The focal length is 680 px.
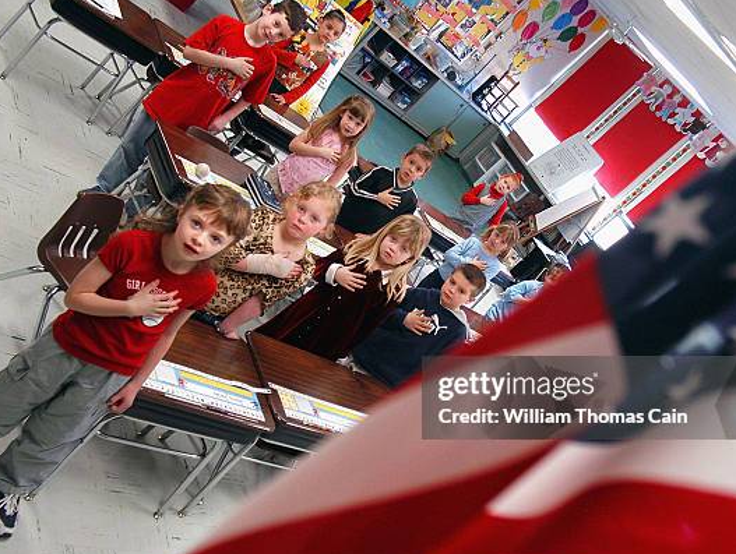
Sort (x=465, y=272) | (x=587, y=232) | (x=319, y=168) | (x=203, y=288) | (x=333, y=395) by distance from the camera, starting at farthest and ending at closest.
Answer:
(x=587, y=232), (x=319, y=168), (x=465, y=272), (x=333, y=395), (x=203, y=288)

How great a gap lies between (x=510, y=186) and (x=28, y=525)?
7346 mm

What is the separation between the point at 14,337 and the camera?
3.51 m

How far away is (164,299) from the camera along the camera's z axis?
2.31 metres

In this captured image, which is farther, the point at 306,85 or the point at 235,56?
the point at 306,85

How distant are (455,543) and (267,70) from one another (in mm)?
4439

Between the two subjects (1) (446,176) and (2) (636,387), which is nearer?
(2) (636,387)

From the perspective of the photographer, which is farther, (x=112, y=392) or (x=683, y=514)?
(x=112, y=392)

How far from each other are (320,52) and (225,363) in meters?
4.78

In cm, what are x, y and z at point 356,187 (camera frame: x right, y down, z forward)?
(-9, -69, 531)

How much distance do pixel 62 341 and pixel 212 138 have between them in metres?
2.70

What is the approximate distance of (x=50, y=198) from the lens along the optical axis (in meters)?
4.50

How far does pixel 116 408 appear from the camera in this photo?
2.54m

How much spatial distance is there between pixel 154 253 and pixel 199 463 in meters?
1.33

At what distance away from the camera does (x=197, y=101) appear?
4.59m

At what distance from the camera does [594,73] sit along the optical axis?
12.6 m

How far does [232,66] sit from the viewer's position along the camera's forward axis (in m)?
4.31

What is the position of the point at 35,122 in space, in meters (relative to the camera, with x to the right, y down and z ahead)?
(-2.46, -1.15, 4.99)

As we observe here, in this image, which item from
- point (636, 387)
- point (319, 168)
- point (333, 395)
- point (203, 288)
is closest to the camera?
point (636, 387)

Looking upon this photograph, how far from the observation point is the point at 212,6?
390 inches

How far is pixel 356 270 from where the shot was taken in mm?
3793

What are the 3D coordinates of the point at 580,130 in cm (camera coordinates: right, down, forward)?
(394, -272, 1288)

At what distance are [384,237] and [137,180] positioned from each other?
202 centimetres
